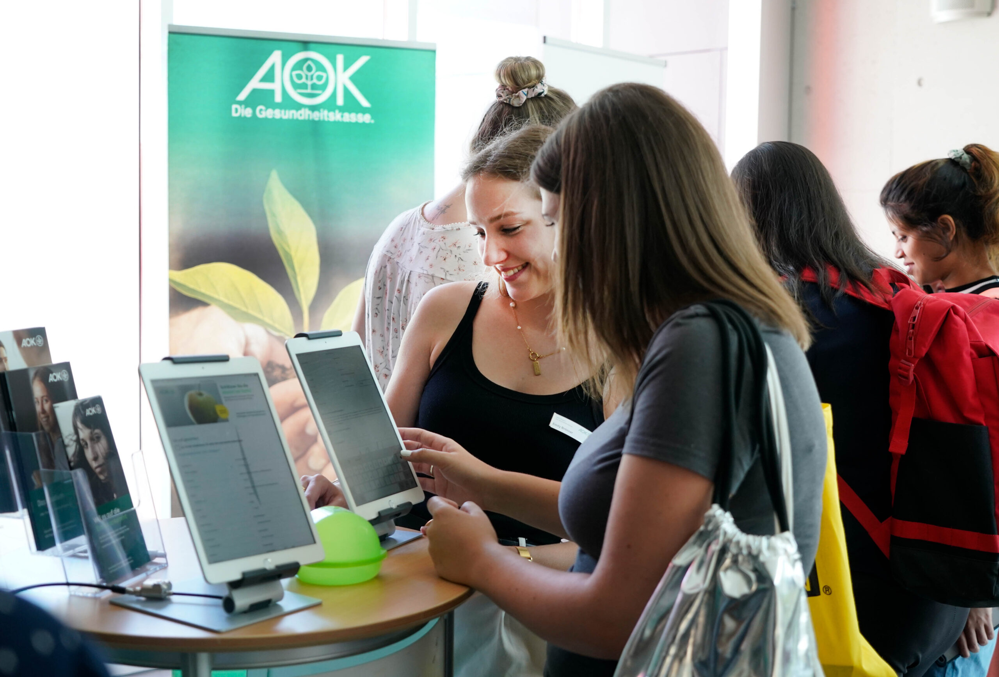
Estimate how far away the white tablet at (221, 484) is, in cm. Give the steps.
Endpoints: (201, 361), (265, 568)
True size: about 32.0 cm
Size in pixels = sqrt((265 - 201)^2 + (568 - 361)^2) = 217 px
Focal length: about 830 px
Depth = focal length * true size / size in pixels = 830 * 32.0 / 217 = 122.4 cm
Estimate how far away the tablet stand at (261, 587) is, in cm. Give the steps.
Endpoints: (227, 583), (299, 568)
True size: about 10.6 cm
Size in pixels = sqrt((299 - 227)^2 + (583 - 568)^2) = 74 px
Depth = focal length * true size / size in pixels = 830 * 10.6 / 74 = 118.9 cm
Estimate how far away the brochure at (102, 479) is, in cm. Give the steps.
Endpoints: (71, 402), (127, 580)
True size: about 28.5 cm
Size in pixels = sqrt((127 - 71)^2 + (580 - 402)^2) = 187 px
Depth = focal length * true size / size in pixels = 830 * 28.5 / 187 = 126.5 cm
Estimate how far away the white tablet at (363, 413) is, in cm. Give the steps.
Endpoints: (316, 332), (388, 509)
True size: about 34.4 cm
Size in pixels = sqrt((388 - 316)^2 + (509 - 332)^2) = 191 px
Depth = focal length * true size / size in pixels = 830 * 34.4 / 191 = 149.5 cm
